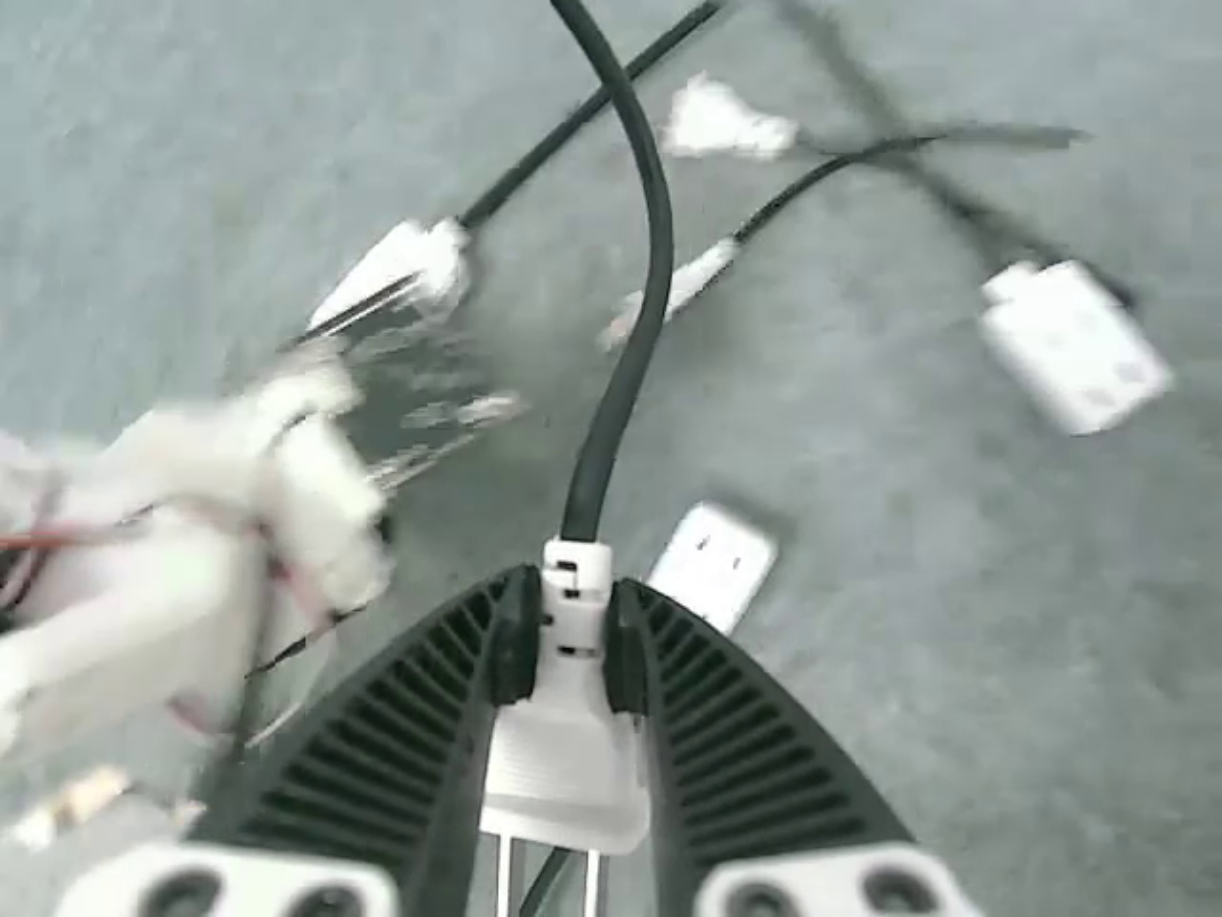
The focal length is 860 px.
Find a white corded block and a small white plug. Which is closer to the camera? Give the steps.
White corded block: at (1054, 325), depth ≈ 27.3 cm
Small white plug: at (711, 119), depth ≈ 30.6 cm
Depths: 27.3 < 30.6
Closer: white corded block
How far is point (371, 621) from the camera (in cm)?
30.8
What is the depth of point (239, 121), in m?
0.33
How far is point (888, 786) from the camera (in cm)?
28.8
